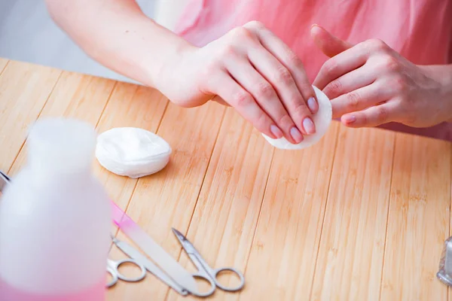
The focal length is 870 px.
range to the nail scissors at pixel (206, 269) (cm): 79.5
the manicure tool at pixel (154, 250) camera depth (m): 0.801
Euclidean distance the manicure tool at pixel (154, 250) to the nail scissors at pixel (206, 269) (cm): 5.1
